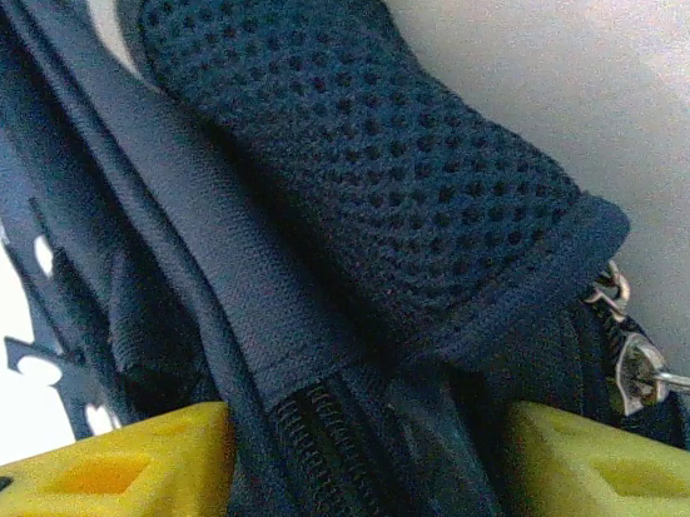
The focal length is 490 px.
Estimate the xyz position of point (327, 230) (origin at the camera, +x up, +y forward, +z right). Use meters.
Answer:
(0.005, 0.084, -0.003)

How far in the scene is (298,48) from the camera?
0.258 feet

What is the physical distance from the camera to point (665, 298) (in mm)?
91

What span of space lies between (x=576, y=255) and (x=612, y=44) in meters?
0.04

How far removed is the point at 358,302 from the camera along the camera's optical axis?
8.6 cm

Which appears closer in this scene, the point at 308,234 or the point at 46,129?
the point at 308,234

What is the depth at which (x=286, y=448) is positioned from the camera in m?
0.08

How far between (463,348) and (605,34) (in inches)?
2.54

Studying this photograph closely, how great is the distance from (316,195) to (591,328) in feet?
0.17

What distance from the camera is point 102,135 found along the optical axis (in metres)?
0.10

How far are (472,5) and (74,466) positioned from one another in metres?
0.11

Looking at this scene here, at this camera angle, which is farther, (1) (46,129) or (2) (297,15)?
(1) (46,129)

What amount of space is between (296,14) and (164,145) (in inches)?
1.35

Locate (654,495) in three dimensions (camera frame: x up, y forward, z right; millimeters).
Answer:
(-33, 66, 43)

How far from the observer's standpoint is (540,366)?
0.274ft

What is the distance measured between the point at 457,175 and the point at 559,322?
31mm

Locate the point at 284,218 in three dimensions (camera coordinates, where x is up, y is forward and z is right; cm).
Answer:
(0.7, 9.1, -1.1)

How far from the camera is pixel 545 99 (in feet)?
0.32

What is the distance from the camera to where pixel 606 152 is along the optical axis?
0.09m

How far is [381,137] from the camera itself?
7.5 centimetres

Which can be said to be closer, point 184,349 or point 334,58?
point 334,58
